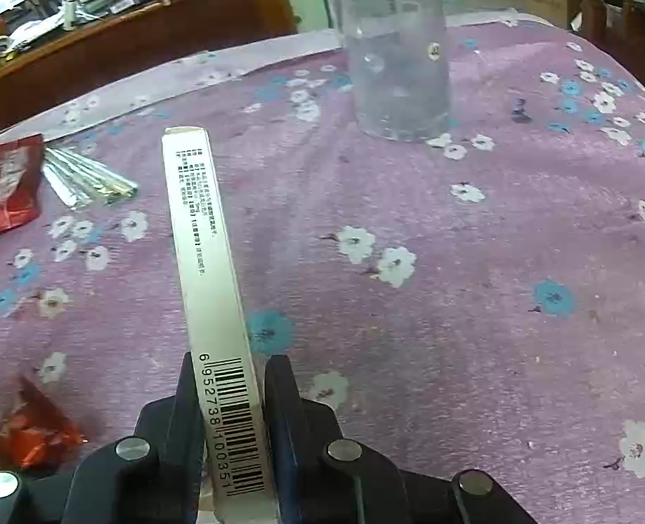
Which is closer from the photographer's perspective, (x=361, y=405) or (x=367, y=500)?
(x=367, y=500)

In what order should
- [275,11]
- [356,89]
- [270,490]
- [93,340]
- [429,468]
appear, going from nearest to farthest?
[270,490]
[429,468]
[93,340]
[356,89]
[275,11]

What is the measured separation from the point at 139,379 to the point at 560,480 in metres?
0.205

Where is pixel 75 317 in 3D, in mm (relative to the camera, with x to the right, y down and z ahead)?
(-150, 35, 232)

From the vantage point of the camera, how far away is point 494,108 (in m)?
0.333

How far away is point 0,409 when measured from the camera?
0.188 m

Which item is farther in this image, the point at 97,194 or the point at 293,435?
the point at 97,194

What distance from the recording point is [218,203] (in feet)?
0.370

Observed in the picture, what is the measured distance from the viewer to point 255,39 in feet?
2.067

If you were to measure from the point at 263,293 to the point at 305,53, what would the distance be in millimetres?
340

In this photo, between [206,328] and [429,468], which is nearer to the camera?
[206,328]

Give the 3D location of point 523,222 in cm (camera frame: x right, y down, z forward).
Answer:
(12.4, -2.3, 24.1)

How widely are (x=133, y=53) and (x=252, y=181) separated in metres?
0.461

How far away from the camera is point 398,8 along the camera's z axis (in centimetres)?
25.7

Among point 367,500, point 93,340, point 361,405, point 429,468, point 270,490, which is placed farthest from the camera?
point 93,340

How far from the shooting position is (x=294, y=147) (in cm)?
32.7

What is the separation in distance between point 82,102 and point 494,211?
0.495 metres

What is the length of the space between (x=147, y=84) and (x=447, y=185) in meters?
0.386

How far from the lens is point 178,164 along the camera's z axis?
0.115 metres

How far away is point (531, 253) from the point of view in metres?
0.225

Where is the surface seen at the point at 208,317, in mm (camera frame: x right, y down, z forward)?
(-27, 13, 101)

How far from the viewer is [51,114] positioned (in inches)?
18.03

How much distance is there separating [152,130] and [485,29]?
1.283 ft
